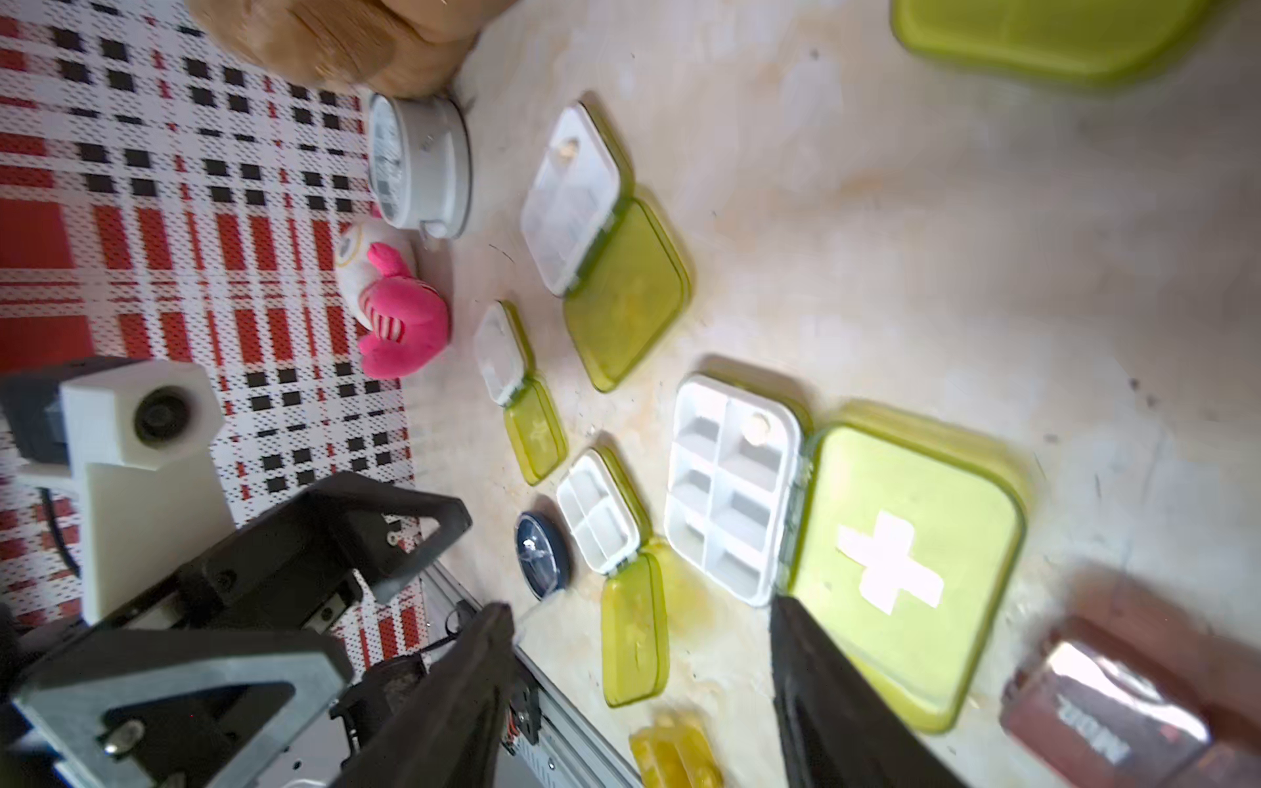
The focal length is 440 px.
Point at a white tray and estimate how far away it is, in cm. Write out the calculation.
Position in the image: (733, 474)
Opposite edges: (707, 576), (745, 391)
Apparent size = √((745 − 707)² + (576 − 391)²) = 189 px
Real size ≈ 9.1 cm
Depth = focal length × real size / apparent size = 440 × 9.1 / 189 = 21.2 cm
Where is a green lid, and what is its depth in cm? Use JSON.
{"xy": [628, 299], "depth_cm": 26.1}
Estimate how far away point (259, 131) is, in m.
0.60
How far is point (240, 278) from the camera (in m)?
0.59
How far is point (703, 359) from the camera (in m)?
0.23
